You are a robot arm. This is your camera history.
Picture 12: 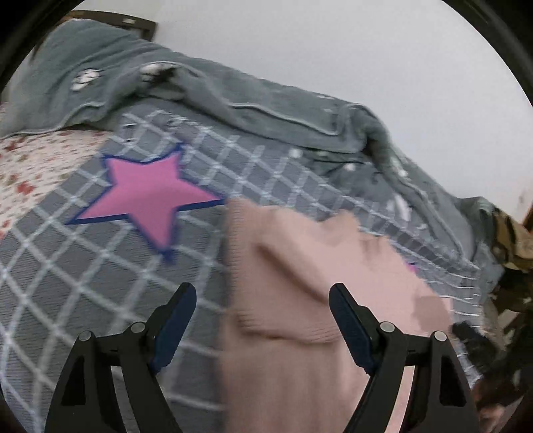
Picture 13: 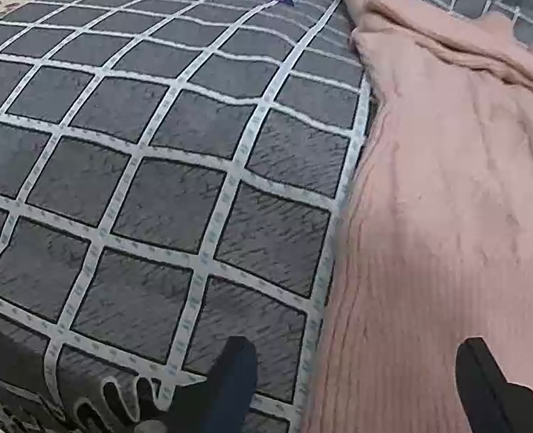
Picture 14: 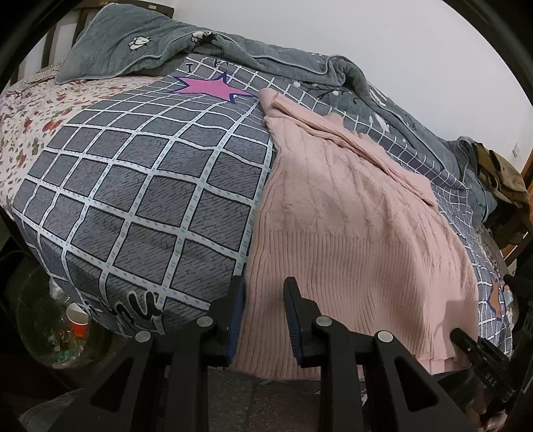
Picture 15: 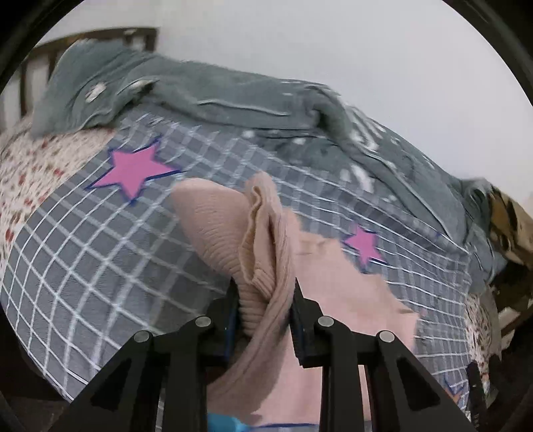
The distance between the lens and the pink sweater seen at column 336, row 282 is 11 in.
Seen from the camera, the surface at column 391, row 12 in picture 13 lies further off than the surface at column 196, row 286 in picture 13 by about 6 in.
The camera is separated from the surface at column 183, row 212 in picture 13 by 6 in.
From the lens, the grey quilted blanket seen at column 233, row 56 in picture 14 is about 15 in away.
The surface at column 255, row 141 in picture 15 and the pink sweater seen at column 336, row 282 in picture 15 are 13 in apart.
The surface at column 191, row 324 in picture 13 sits 5 in from the camera.
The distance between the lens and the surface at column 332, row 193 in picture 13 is 6 in.
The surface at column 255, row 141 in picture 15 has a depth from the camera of 16 in.
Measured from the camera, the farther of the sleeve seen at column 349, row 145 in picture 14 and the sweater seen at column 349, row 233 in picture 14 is the sleeve.
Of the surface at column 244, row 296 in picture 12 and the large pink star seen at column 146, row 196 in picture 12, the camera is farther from the large pink star seen at column 146, row 196 in picture 12.
